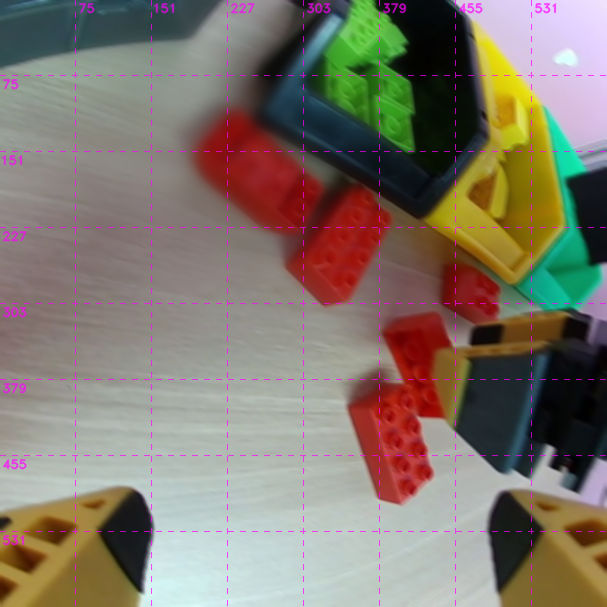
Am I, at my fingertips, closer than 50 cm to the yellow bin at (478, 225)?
yes
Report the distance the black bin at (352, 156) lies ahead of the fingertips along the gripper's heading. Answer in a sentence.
In the pointing direction, the distance still to close between the jaws and the black bin at (352, 156) is 16.1 cm.
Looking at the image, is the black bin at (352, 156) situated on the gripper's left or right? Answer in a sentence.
The black bin at (352, 156) is positioned to the gripper's right.
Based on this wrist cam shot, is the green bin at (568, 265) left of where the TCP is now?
no
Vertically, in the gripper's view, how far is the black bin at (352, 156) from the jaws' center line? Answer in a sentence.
Viewed through the wrist-mounted camera, the black bin at (352, 156) is displaced vertically from the gripper's boresight by 6.1 cm up.
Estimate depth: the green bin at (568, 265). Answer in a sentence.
From the viewpoint of this photo, the green bin at (568, 265) is 37.8 cm away.
